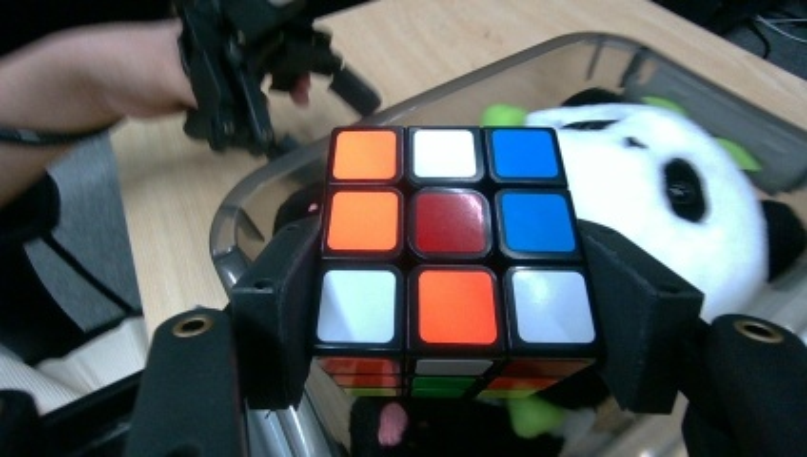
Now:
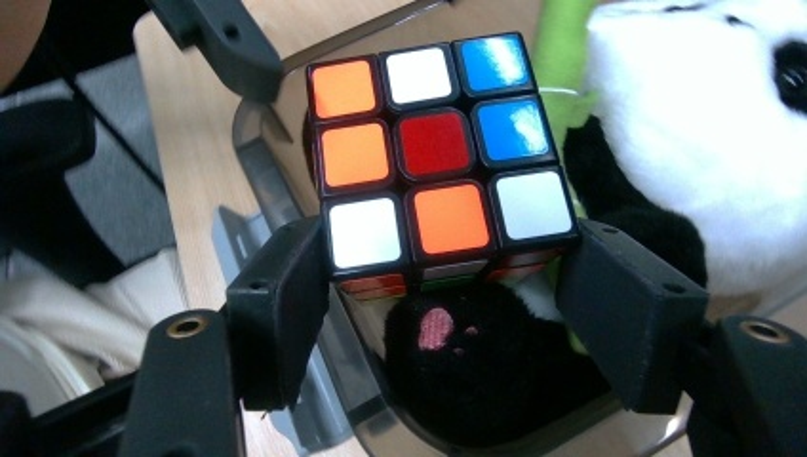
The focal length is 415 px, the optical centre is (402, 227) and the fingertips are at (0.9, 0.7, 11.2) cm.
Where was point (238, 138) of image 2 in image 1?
[215, 245]
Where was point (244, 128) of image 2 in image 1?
[220, 236]
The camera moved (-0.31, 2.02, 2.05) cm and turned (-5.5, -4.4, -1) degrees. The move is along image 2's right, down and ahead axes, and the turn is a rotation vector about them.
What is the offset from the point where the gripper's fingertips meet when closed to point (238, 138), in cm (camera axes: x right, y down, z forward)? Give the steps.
Same point in image 1: (215, 245)
Lens distortion: small
With the camera's turn undone = (215, 245) rotated by (5.5, 4.4, 1) degrees = (252, 202)
Shift in y = 202 - 138 = 64 px
Pixels from centre = 202 - 227 = -25 px
Depth = (focal length * move down - pixels from centre * move ahead) / shift = (415 * 2.02 - (-25) * 2.05) / 64 = (838.3 - (-51.25)) / 64 = 889.55 / 64 = 13.9 cm
Right of the camera = (x - centre x) * depth / focal length = (238 - 402) * 13.9 / 415 = -5.5 cm
Down from the camera = (y - centre y) * depth / focal length = (138 - 227) * 13.9 / 415 = -3.0 cm
From the fingertips = (right, down, depth) - fingertips = (-5.5, -3.0, 13.9) - (0.9, 0.7, 11.2) = (-6.4, -3.7, 2.7) cm
Between the fingers? no
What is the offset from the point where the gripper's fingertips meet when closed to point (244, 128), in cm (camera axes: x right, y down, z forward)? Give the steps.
Same point in image 1: (220, 236)
Lens distortion: small
With the camera's turn undone = (220, 236) rotated by (5.5, 4.4, 1) degrees = (257, 194)
Shift in y = 194 - 128 = 66 px
Pixels from centre = 194 - 227 = -33 px
Depth = (focal length * move down - pixels from centre * move ahead) / shift = (415 * 2.02 - (-33) * 2.05) / 66 = (838.3 - (-67.65)) / 66 = 905.95 / 66 = 13.7 cm
Right of the camera = (x - centre x) * depth / focal length = (244 - 402) * 13.7 / 415 = -5.2 cm
Down from the camera = (y - centre y) * depth / focal length = (128 - 227) * 13.7 / 415 = -3.3 cm
From the fingertips = (right, down, depth) - fingertips = (-5.2, -3.3, 13.7) - (0.9, 0.7, 11.2) = (-6.1, -4.0, 2.5) cm
Between the fingers? no
